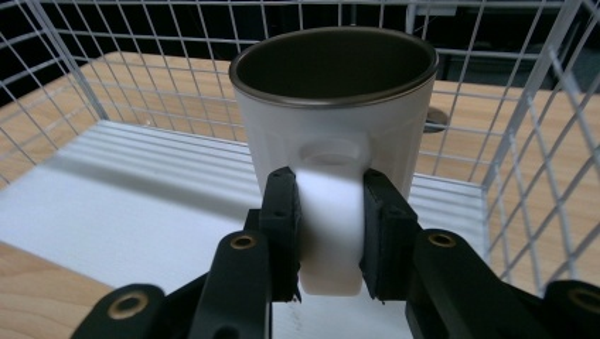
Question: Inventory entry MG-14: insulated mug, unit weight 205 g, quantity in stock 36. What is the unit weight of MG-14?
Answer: The unit weight of MG-14 is 205 g.

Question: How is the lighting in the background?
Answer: Dark and dim.

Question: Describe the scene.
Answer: A black two-fingered gripper is holding a white mug by its handle. The mug is in front of a white wire rack with a white base, which sits on a light wooden tabletop. The background is mostly dark.

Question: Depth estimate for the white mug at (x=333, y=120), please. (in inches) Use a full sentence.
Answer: The distance between the camera and the white mug at (x=333, y=120) comes out to 3.2 inches.

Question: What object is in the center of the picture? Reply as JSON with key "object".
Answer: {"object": "white mug"}

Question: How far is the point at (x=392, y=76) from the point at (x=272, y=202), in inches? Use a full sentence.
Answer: The point at (x=392, y=76) and the point at (x=272, y=202) sit about 4.0 inches from each other.

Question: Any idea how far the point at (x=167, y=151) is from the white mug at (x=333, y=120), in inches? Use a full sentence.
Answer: The 3D distance between the point at (x=167, y=151) and the white mug at (x=333, y=120) comes to 9.8 inches.

